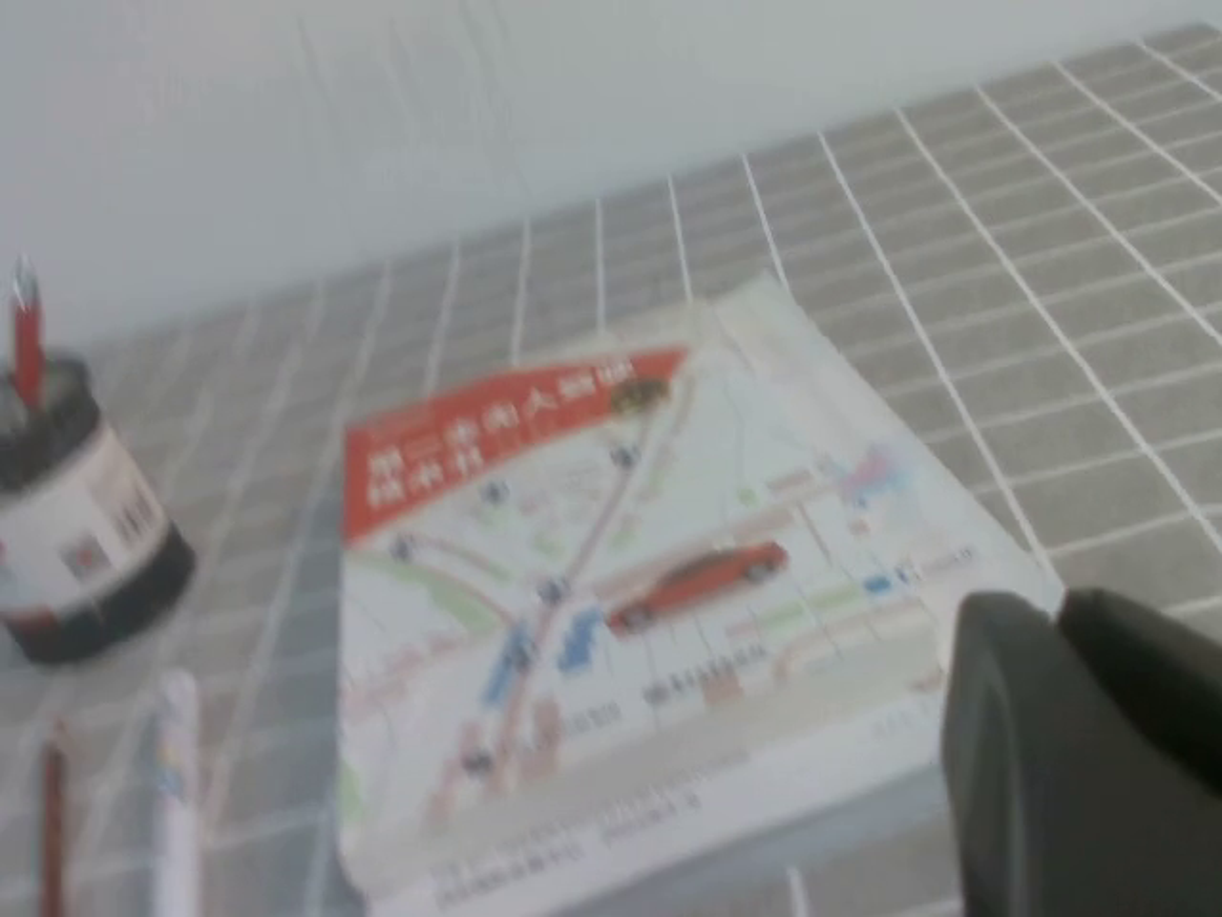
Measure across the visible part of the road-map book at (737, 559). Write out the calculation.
Actual span ≈ 21.1 cm
Edge pixels: (340, 710), (954, 478)
Span in the image = sqrt((954 - 340)^2 + (710 - 478)^2) = 656 px
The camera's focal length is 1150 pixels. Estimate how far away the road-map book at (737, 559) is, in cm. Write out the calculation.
Depth = focal length * actual span / span in the image = 1150 * 21.1 / 656 = 37.0 cm
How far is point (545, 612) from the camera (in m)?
0.367
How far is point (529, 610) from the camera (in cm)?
37.0
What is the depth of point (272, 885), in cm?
35.8
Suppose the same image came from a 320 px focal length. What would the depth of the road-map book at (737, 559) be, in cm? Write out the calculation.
Depth = focal length * actual span / span in the image = 320 * 21.1 / 656 = 10.3 cm
